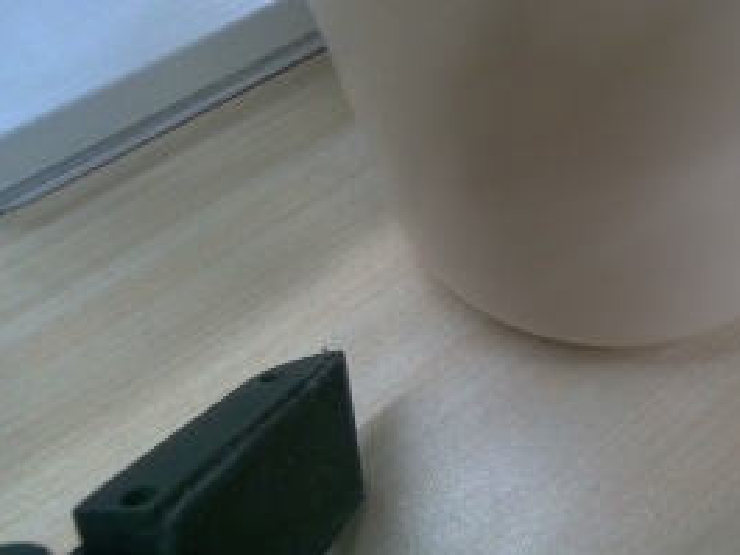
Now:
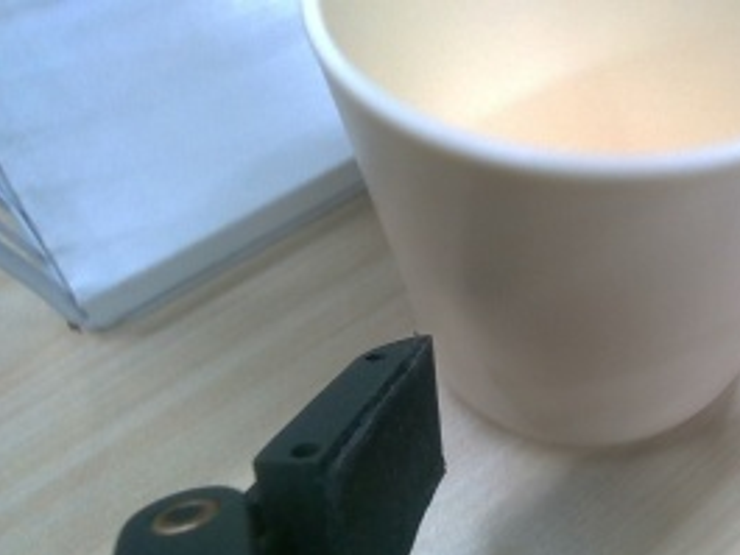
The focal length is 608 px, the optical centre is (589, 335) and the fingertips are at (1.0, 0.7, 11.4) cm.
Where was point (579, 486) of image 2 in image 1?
[610, 405]
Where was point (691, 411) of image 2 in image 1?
out of view
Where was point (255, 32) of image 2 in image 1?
out of view
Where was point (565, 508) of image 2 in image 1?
[592, 436]
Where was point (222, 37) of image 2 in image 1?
out of view
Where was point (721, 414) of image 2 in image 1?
out of view
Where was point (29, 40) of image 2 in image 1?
out of view
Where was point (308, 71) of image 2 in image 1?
out of view
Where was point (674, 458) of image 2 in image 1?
[739, 366]
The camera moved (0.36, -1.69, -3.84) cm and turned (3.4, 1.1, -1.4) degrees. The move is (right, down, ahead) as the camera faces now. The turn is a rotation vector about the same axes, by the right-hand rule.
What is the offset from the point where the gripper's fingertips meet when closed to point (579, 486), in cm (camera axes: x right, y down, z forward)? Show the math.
Same point in image 1: (610, 405)
Lens distortion: small
With the camera's turn undone = (610, 405) rotated by (-3.4, -1.1, 1.4) degrees = (596, 442)
Disparity in y = 442 − 486 = -44 px
Pixels from centre = 442 − 335 = 107 px
Depth = (focal length × move down − pixels from centre × move ahead) ÷ disparity = (608 × (-1.69) − 107 × (-3.84)) ÷ (-44) = (-1027.52 − (-410.88)) ÷ (-44) = -616.64 ÷ (-44) = 14.0 cm
Right of the camera = (x − centre x) × depth ÷ focal length = (579 − 589) × 14.0 ÷ 608 = -0.2 cm
Down from the camera = (y − centre y) × depth ÷ focal length = (486 − 335) × 14.0 ÷ 608 = 3.5 cm
From the fingertips = (right, down, depth) − fingertips = (-0.2, 3.5, 14.0) − (1.0, 0.7, 11.4) = (-1.2, 2.8, 2.6) cm
Between the fingers? no
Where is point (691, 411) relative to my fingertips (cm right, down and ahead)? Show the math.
Same point in image 1: out of view, so can't triangulate
Depth by eye ≈ 14.1 cm
Right of the camera = (x − centre x) × depth ÷ focal length = (691 − 589) × 14.1 ÷ 608 = 2.4 cm
Down from the camera = (y − centre y) × depth ÷ focal length = (411 − 335) × 14.1 ÷ 608 = 1.8 cm
From the fingertips = (right, down, depth) − fingertips = (2.4, 1.8, 14.1) − (1.0, 0.7, 11.4) = (1.4, 1.1, 2.7) cm
Between the fingers? no
